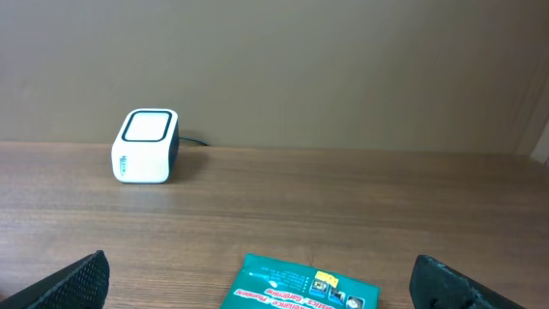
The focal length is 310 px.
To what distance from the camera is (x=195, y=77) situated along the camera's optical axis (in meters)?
0.587

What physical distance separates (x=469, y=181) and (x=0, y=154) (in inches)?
33.74

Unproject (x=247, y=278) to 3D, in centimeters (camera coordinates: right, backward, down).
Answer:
(-2.6, -30.2, 12.0)

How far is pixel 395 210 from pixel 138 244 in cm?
35.3

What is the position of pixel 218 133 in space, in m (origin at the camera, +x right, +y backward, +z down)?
(-0.114, -0.635, -0.042)

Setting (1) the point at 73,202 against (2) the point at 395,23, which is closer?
(1) the point at 73,202

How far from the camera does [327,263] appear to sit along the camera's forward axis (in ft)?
1.173

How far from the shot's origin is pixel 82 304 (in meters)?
0.079

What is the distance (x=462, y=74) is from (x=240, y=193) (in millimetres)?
473

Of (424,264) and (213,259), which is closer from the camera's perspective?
(424,264)

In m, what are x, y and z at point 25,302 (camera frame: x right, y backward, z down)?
(-0.051, -0.062, 0.031)

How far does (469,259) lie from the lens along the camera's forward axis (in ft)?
1.235

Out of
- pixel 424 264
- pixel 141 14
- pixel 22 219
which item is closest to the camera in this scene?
pixel 424 264

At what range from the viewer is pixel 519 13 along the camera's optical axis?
1.844 feet

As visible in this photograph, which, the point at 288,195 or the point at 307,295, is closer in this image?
the point at 307,295

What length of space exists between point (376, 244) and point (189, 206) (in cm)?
25.5

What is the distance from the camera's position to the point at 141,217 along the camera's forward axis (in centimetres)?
41.5

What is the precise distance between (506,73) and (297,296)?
0.597 meters

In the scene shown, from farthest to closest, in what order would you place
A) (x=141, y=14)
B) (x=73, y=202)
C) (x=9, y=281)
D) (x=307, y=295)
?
(x=141, y=14)
(x=73, y=202)
(x=9, y=281)
(x=307, y=295)

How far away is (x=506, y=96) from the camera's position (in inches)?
24.49

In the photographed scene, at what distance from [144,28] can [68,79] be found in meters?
0.185

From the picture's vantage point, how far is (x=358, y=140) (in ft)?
2.136

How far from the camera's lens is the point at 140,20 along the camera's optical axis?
0.542 metres
